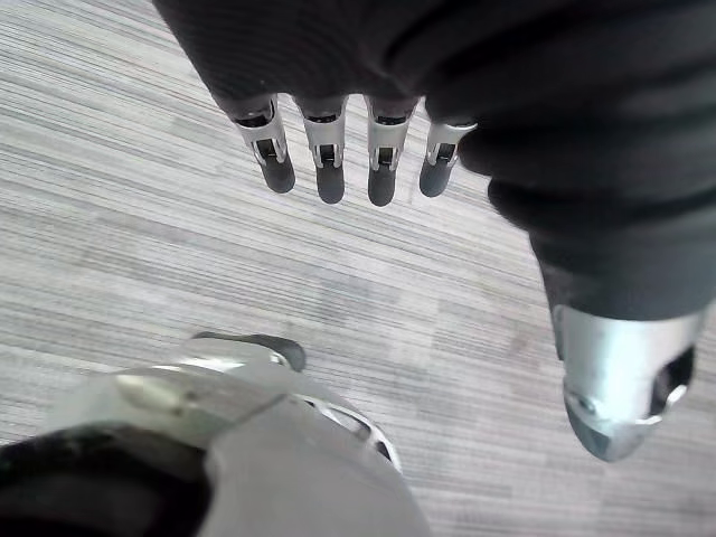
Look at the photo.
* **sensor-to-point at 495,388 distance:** 70.6 centimeters
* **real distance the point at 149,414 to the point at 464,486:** 72.0 centimeters
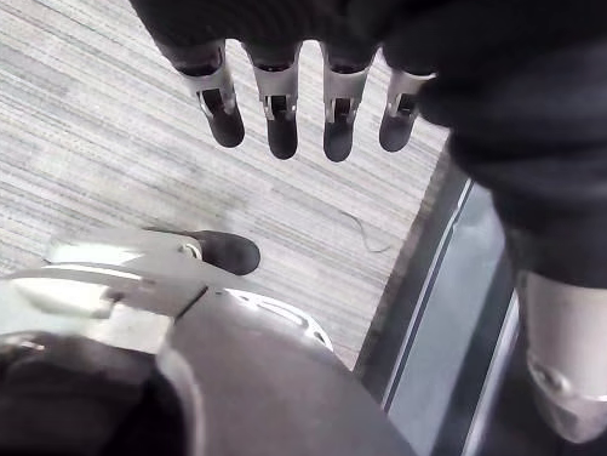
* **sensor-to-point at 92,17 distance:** 54.5 centimeters
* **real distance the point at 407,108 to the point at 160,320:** 12.3 centimeters
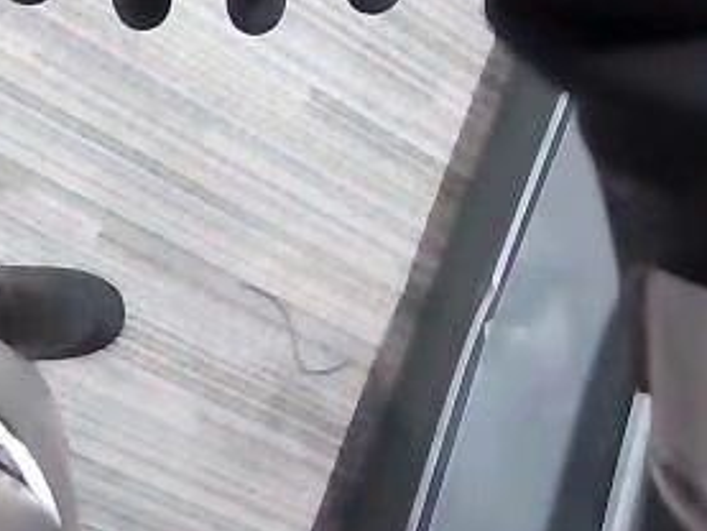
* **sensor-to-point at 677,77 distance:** 6.5 centimeters
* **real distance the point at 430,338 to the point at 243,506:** 19.4 centimeters
